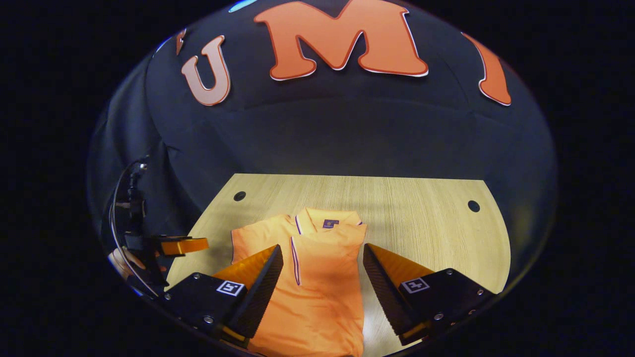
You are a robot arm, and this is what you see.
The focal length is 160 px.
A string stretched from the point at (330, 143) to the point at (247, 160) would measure 41.1cm.
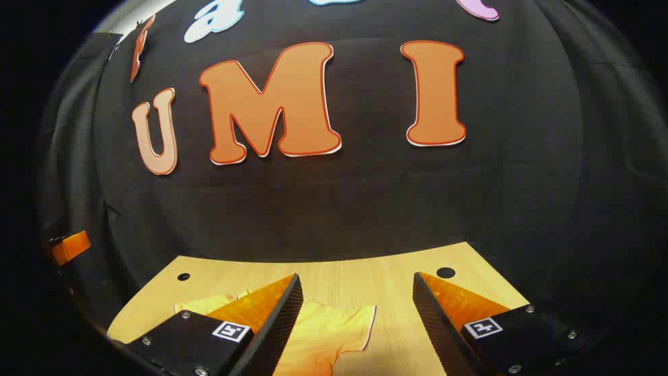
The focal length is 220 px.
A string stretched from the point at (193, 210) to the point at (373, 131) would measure 67.3cm.
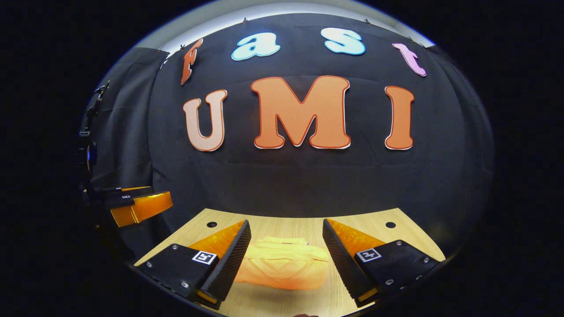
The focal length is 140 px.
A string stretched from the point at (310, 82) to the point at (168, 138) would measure 86.2cm.
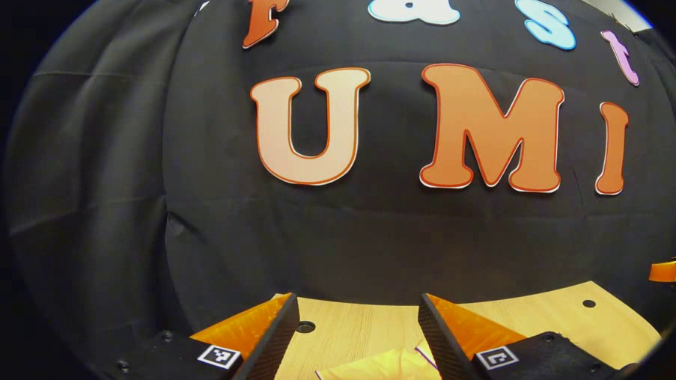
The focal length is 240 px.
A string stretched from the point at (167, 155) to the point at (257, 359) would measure 79.5cm.
